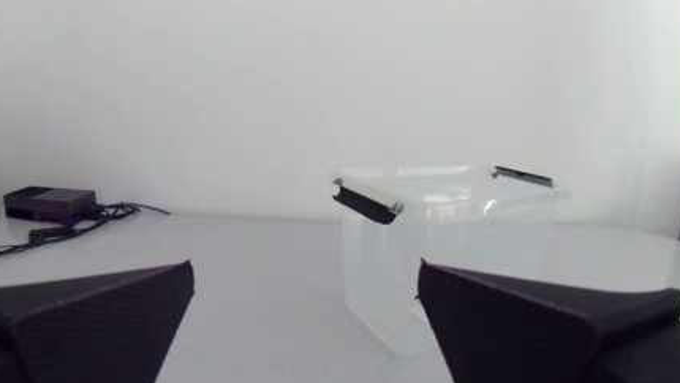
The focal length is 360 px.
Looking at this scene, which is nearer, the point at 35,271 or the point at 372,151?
the point at 35,271

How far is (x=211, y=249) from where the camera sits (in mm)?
603

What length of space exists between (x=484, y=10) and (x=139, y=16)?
0.82m

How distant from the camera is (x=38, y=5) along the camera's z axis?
0.61 metres

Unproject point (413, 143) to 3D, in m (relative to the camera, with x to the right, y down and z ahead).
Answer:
(0.167, -0.107, 0.792)

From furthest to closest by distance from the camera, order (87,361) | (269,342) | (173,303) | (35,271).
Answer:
(35,271) → (269,342) → (173,303) → (87,361)

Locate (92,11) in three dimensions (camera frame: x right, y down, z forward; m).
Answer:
(-0.601, -0.444, 0.647)

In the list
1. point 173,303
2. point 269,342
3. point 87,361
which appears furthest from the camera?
point 269,342

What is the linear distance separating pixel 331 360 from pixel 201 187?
56.0cm

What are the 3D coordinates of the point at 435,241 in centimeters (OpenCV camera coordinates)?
(8.4, 4.4, 30.5)

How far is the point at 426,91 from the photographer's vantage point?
766 mm

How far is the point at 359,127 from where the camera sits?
774 mm

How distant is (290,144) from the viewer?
2.527 ft

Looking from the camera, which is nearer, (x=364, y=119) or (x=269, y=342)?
(x=269, y=342)

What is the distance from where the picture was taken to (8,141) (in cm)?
69.4

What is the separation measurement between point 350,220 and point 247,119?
1.462ft

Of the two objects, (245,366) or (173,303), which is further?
(245,366)

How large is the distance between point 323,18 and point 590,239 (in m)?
0.82

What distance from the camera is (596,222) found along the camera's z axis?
88.9 cm

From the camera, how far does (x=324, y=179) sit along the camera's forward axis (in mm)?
795

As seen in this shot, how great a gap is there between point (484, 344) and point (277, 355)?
1.073 ft

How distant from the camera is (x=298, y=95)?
0.75m

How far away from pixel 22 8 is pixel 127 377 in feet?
3.74
